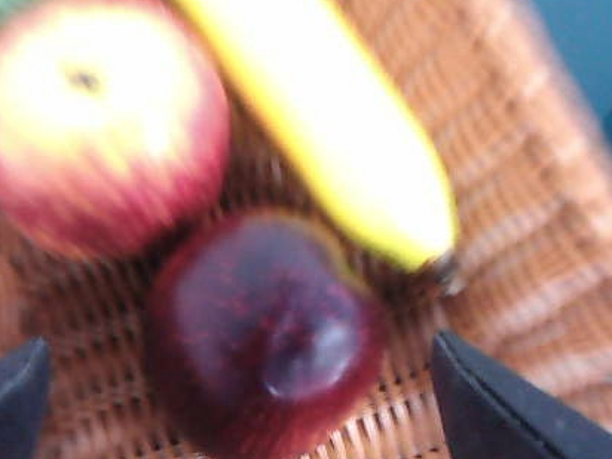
Q1. The banana within 2 in of the fingers' ends? Yes or no?
A1. No.

Q2. What is the Euclidean distance from the gripper fingertips to the red-yellow fruit, in inches? Digits only.
A2. 3

Q3. tool tip to the plum, distance please
I need it in inches. Digits only.
A3. 1

Q4. How far sideways must you move the gripper to be aligned with the wicker basket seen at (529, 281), in inches?
A4. right by 3

